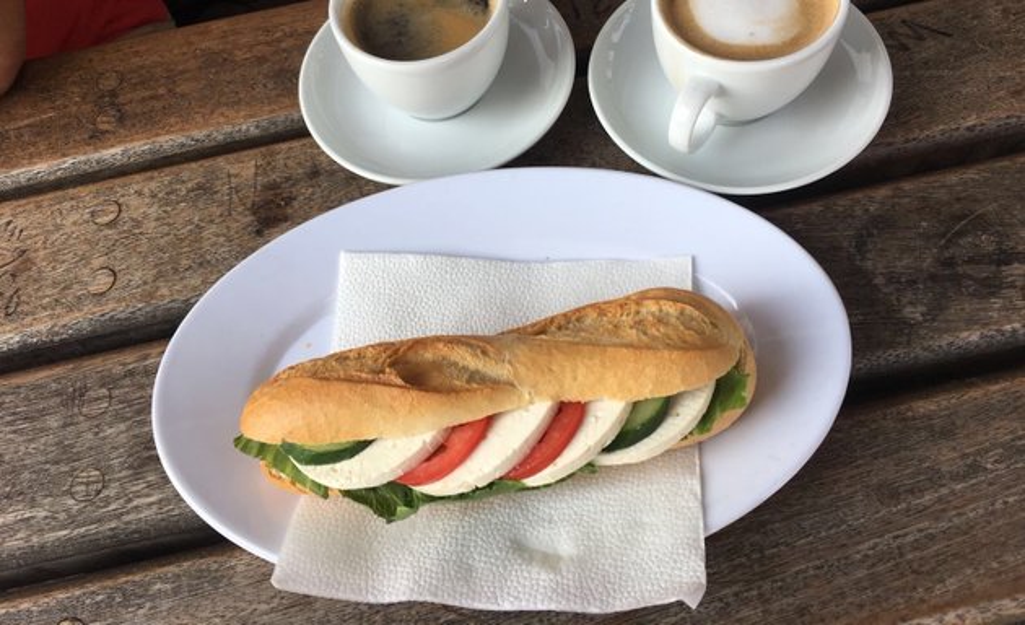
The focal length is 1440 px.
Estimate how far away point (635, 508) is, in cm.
64.8
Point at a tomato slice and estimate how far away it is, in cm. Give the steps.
Location: (448, 453)
Edge pixels: (407, 485), (490, 419)
Apparent size = √((490 − 407)² + (485 − 419)²) = 106 px
True size ≈ 4.8 cm
Depth = focal length × true size ÷ apparent size = 1440 × 4.8 ÷ 106 = 65.2 cm
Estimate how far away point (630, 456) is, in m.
0.65
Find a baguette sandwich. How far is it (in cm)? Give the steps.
Location: (503, 406)
Edge pixels: (239, 450), (752, 357)
Apparent size = √((752 − 239)² + (450 − 357)²) = 521 px
True size ≈ 23.4 cm
Depth = focal length × true size ÷ apparent size = 1440 × 23.4 ÷ 521 = 64.7 cm
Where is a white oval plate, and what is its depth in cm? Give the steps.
Location: (519, 231)
Edge pixels: (163, 358), (837, 295)
Apparent size = √((837 − 163)² + (358 − 295)²) = 677 px
True size ≈ 33.3 cm
Depth = focal length × true size ÷ apparent size = 1440 × 33.3 ÷ 677 = 70.8 cm
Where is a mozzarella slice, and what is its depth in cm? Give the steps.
Location: (376, 461)
Edge pixels: (313, 479), (446, 435)
Apparent size = √((446 − 313)² + (479 − 435)²) = 140 px
True size ≈ 6.3 cm
Depth = focal length × true size ÷ apparent size = 1440 × 6.3 ÷ 140 = 64.8 cm
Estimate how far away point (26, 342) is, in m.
0.76
